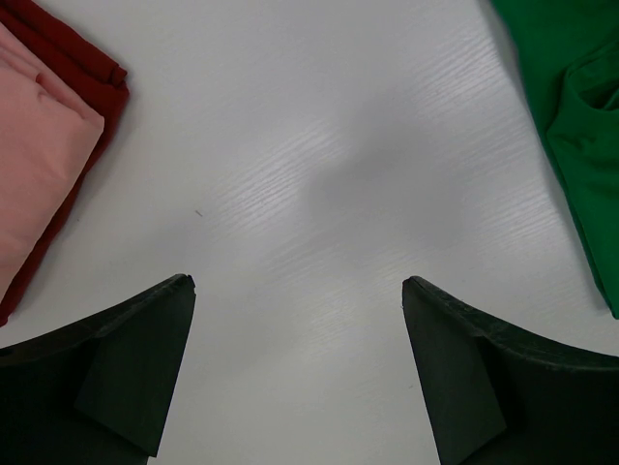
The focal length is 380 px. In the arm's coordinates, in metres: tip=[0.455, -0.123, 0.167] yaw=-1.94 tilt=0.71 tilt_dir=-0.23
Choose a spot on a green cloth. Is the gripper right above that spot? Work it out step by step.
Green cloth: pixel (566, 39)
Where the gripper would land: (328, 223)
Error right in the picture ≈ 0.153 m
Error up in the picture ≈ 0.123 m
Picture right, in the arm's axes = (cos(yaw), sin(yaw)) = (cos(-1.94), sin(-1.94)) = (-0.361, -0.933)
Picture up, in the arm's axes = (-sin(yaw), cos(yaw)) = (0.933, -0.361)
Move = error right · picture right + error up · picture up = 0.153 · (-0.361, -0.933) + 0.123 · (0.933, -0.361) = (0.060, -0.187) m
New position = tip + move = (0.455, -0.123) + (0.060, -0.187) = (0.515, -0.310) m
Distance to move = √(0.060² + (-0.187)²) = 0.196 m
Lined up (within 0.02 m)? 0.196 ≥ 0.02, so no
